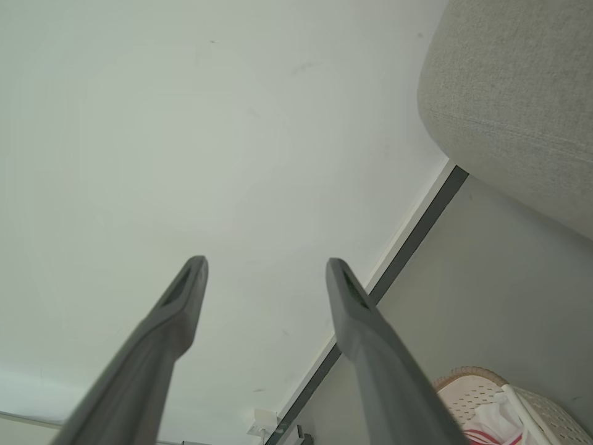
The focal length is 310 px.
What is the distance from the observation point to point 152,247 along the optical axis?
648 mm

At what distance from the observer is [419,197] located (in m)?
0.689

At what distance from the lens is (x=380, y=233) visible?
28.24 inches

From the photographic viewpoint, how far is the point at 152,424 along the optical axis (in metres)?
0.062

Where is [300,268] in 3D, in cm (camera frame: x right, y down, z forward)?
(0.8, 11.1, 73.0)

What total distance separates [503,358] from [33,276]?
0.952 m

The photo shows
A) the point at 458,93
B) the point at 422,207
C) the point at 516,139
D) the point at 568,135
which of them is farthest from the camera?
the point at 422,207

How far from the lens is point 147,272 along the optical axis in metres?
0.677

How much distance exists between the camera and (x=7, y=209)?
0.560 m

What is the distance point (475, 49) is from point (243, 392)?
0.987 m

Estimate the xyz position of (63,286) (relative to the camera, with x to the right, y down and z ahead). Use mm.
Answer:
(-553, 153, 663)

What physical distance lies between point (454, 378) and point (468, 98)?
0.341m

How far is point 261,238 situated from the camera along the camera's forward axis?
2.224ft

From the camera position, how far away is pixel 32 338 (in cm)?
71.8

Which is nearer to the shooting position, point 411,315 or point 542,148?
point 542,148

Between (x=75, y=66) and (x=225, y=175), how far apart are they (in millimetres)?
317

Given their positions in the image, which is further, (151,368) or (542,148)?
(542,148)

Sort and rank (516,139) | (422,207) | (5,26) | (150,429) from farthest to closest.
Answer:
(422,207) > (5,26) > (516,139) > (150,429)

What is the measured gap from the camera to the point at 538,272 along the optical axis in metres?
0.482

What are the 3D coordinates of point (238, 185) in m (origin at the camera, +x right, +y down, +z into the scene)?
(-0.121, -0.077, 0.612)

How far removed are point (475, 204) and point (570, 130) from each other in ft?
1.579

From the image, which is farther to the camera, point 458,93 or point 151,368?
point 458,93

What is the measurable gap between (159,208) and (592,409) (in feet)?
2.411
